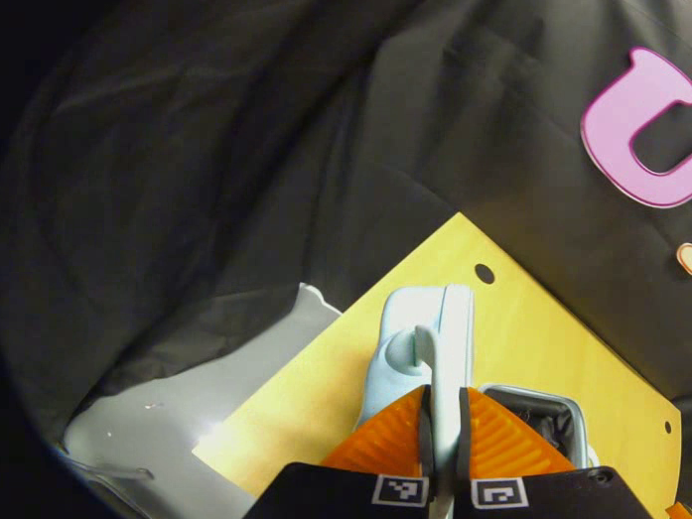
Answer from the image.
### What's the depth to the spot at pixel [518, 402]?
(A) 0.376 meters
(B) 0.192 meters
A

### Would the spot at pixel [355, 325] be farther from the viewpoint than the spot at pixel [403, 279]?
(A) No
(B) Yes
A

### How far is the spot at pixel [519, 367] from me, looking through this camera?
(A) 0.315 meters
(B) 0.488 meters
B

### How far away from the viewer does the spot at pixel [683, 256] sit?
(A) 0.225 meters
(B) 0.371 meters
B

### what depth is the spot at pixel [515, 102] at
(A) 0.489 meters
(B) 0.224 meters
A

